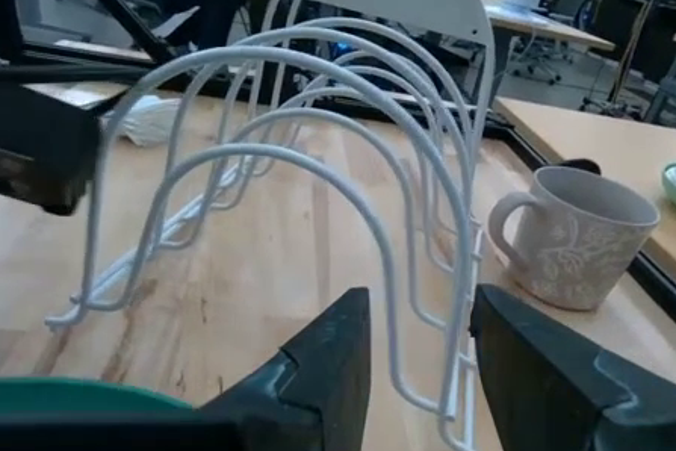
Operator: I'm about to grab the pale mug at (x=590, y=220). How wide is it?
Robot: roughly 11.2 centimeters
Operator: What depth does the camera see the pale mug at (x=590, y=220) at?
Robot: roughly 36.6 centimeters
